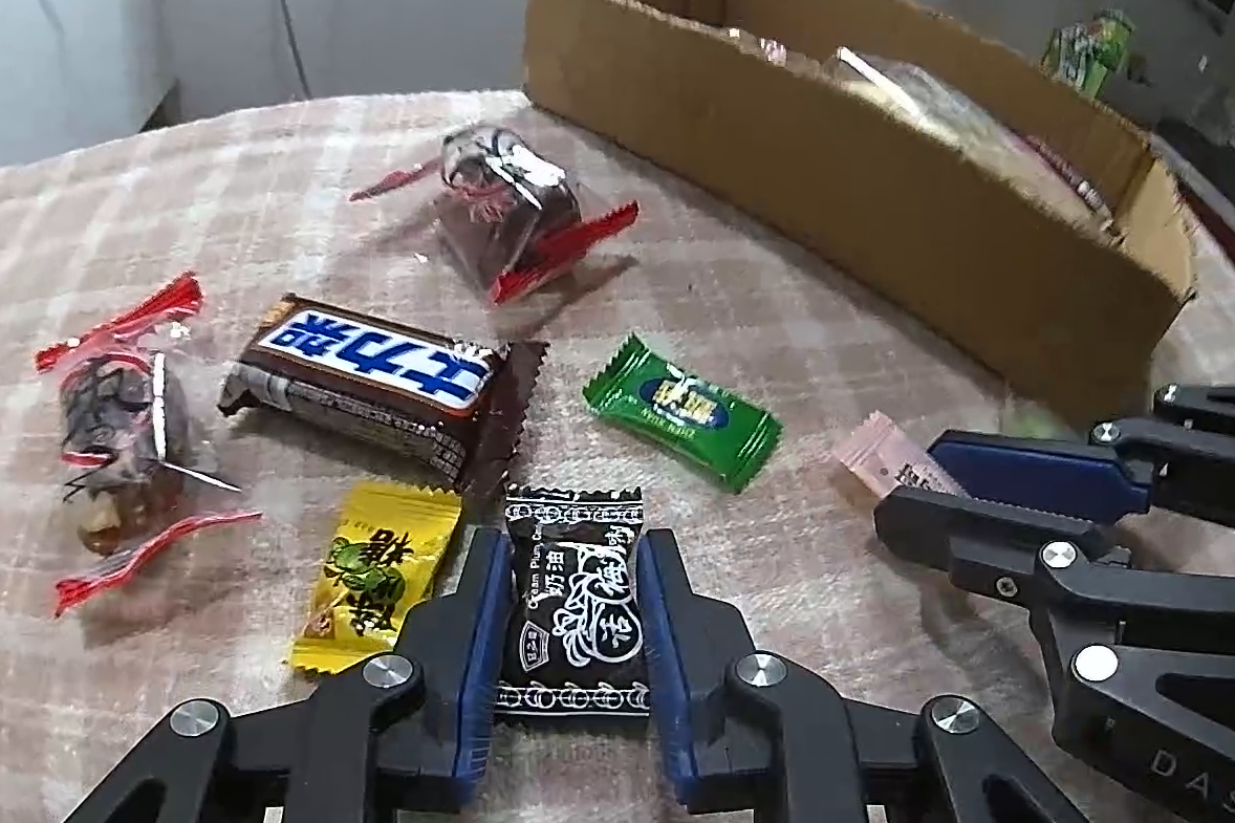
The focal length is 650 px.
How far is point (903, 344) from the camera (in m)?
0.18
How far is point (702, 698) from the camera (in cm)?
7.0
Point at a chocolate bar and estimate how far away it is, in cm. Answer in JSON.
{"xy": [442, 402], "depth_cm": 13.3}
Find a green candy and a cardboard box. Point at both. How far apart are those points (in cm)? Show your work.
Green candy: at (729, 435), depth ≈ 14.9 cm
Cardboard box: at (1066, 307), depth ≈ 14.2 cm
Gap across the image ≈ 10.6 cm
Depth gap = 14.9 − 14.2 = 0.7 cm
Straight-line distance = √(gap across the image² + depth gap²) = √(10.6² + 0.7²) = 10.6 cm
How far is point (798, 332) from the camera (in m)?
0.18
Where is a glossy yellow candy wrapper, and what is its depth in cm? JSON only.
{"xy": [390, 539], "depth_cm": 12.5}
